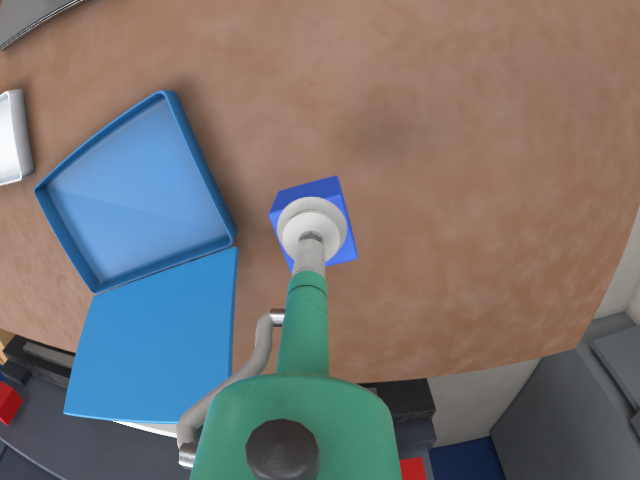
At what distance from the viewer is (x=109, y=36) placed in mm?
224

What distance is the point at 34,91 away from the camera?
0.24 m

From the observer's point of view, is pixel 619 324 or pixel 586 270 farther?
pixel 619 324

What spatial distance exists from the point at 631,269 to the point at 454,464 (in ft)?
7.31

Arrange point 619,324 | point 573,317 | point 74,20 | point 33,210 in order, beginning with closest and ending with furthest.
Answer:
1. point 74,20
2. point 33,210
3. point 573,317
4. point 619,324

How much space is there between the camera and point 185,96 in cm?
26.5

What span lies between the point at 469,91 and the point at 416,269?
220 millimetres

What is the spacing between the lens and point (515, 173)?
0.30 metres

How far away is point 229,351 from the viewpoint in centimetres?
23.0

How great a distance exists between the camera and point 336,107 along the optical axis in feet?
0.90

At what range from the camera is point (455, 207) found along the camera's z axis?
0.32m

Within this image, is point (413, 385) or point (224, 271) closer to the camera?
point (224, 271)

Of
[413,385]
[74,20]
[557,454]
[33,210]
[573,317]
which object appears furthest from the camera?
[557,454]

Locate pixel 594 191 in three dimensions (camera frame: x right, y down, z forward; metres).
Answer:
(0.401, -0.071, 0.306)

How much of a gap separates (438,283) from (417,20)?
31.3cm

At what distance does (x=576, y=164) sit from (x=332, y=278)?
1.207 feet

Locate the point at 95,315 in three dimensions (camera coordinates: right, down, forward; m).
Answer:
(-0.304, 0.102, 0.319)

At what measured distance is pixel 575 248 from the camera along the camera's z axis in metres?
0.35

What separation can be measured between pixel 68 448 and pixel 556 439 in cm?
281.1

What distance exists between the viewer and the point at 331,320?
398 mm

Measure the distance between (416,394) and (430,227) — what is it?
988mm

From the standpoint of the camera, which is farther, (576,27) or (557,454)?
(557,454)

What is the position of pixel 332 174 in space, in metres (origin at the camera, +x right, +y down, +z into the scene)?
(0.013, -0.068, 0.307)
